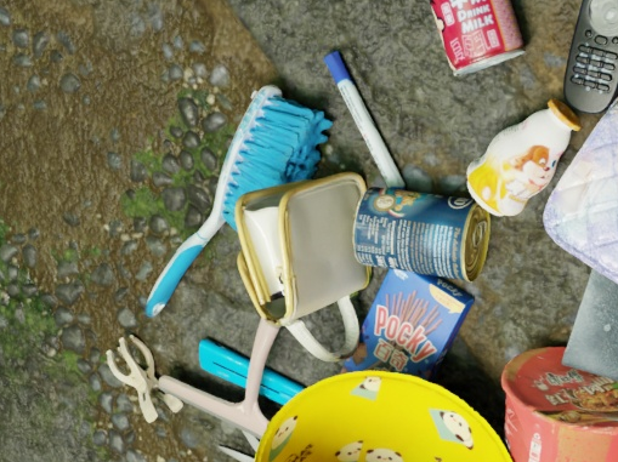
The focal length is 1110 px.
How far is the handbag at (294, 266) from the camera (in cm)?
103.8
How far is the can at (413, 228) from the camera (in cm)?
102.5
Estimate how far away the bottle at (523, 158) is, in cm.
97.3
